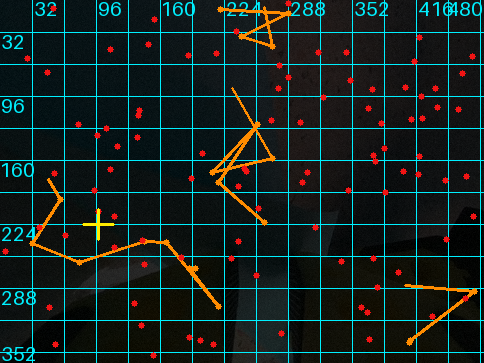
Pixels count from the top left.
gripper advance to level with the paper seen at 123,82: 1.2 cm.
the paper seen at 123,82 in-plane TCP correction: 3.2 cm left and 4.4 cm up.
